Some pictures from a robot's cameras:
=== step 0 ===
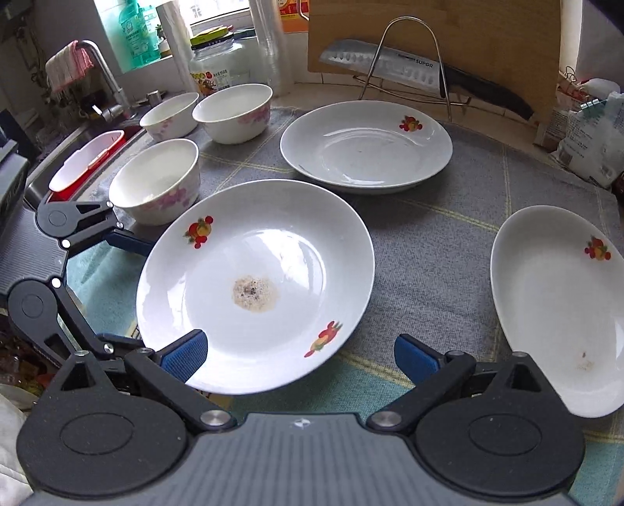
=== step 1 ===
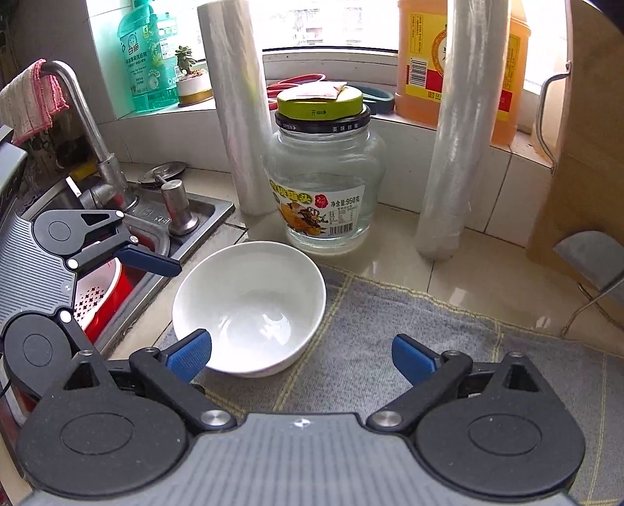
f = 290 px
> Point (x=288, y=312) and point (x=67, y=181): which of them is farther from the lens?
point (x=67, y=181)
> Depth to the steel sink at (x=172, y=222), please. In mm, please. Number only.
345
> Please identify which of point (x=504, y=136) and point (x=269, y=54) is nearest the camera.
point (x=504, y=136)
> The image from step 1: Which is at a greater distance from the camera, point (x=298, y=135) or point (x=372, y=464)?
point (x=298, y=135)
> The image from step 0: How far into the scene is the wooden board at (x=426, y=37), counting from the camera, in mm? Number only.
259
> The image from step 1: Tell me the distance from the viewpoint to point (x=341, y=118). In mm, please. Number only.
203
